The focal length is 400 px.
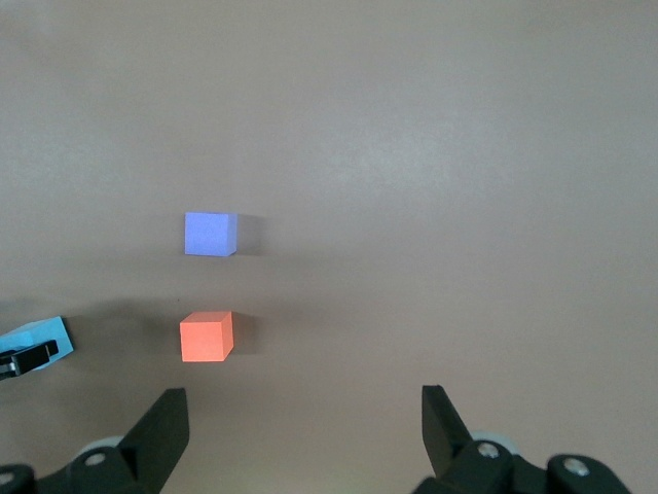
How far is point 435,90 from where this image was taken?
58.5 centimetres

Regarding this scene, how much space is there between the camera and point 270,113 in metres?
0.593

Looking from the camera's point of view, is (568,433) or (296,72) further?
(568,433)

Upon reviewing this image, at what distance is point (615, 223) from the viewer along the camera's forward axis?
60.9 cm

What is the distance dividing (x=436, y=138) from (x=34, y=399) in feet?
2.559

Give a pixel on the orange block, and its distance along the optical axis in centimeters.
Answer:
[207, 336], 58.2 centimeters

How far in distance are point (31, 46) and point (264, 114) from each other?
0.358m

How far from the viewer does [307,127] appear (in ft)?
1.953

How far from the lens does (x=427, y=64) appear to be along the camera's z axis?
58.0 cm

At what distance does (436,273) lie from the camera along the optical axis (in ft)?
2.047

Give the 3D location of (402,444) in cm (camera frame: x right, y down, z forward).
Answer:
(11.9, 32.8, 66.5)

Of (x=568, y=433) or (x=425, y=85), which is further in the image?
(x=568, y=433)

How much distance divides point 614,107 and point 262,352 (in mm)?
656

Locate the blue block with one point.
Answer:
[36,339]

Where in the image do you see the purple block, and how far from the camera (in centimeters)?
[211, 233], 55.3 centimeters

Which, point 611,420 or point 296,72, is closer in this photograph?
point 296,72

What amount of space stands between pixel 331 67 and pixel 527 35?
0.949ft

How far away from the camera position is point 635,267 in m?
0.618

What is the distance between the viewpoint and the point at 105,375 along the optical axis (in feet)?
2.145

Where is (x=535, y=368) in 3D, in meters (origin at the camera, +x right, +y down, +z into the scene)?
(0.332, 0.196, 0.643)
